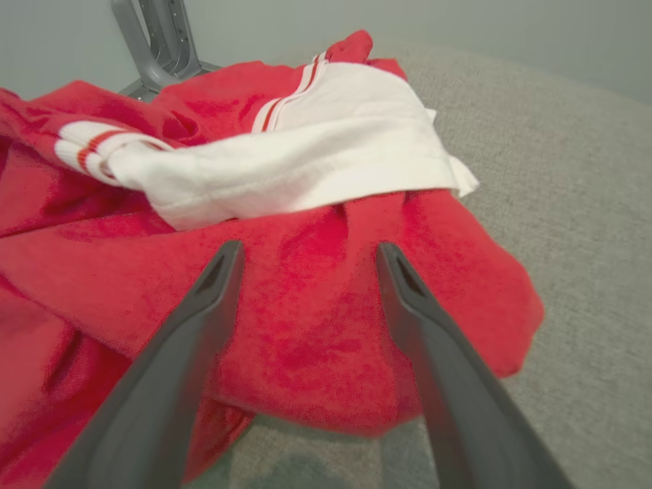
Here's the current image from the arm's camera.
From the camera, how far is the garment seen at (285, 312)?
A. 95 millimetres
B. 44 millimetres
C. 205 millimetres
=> A.
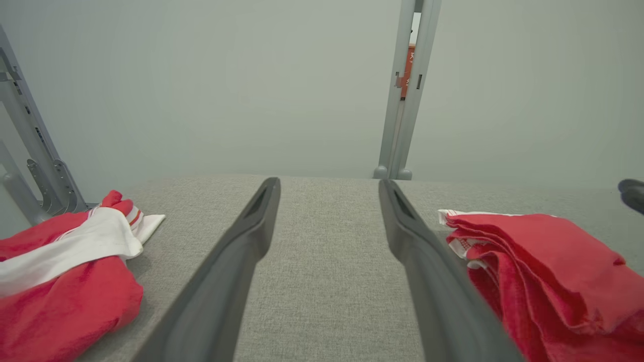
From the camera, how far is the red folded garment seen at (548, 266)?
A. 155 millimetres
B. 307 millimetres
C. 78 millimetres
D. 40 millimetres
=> A.
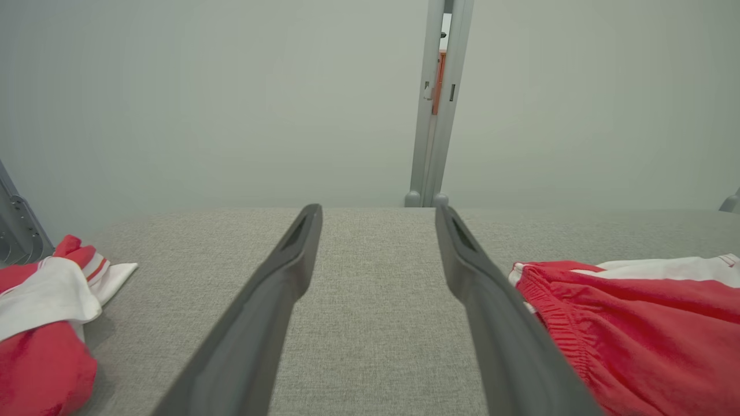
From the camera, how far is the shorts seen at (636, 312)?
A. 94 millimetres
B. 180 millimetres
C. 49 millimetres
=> B.
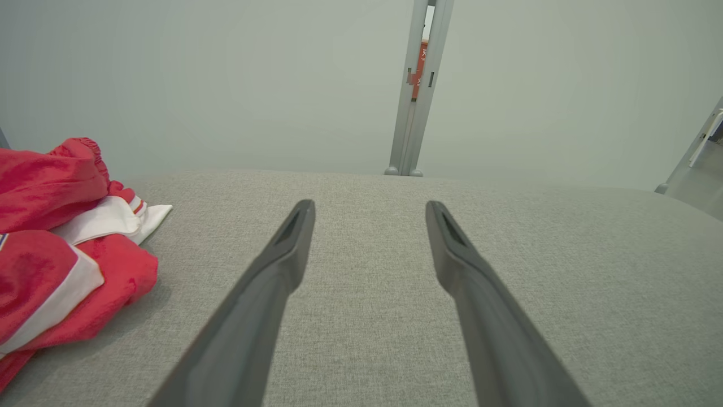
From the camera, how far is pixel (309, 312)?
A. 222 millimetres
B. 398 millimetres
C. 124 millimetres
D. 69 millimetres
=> A.
